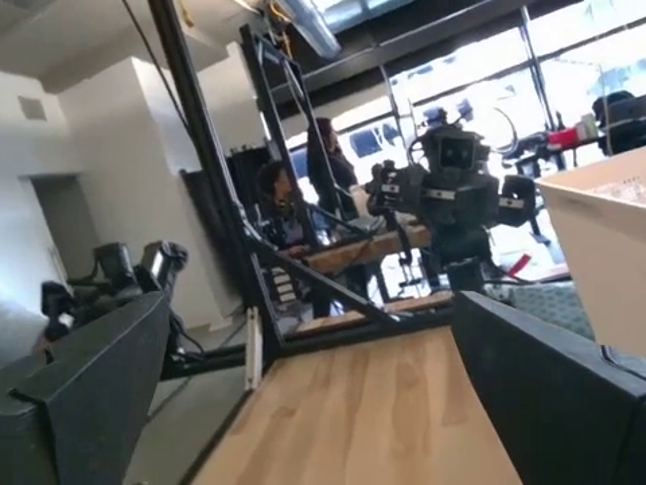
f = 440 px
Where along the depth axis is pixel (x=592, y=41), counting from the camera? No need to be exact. 459 centimetres
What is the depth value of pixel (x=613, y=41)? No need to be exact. 457 centimetres
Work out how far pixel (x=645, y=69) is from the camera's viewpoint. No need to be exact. 455 centimetres
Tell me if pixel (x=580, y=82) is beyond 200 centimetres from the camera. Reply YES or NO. YES
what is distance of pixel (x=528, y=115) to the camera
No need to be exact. 475 centimetres
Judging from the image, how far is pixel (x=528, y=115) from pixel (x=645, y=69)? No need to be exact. 108 centimetres
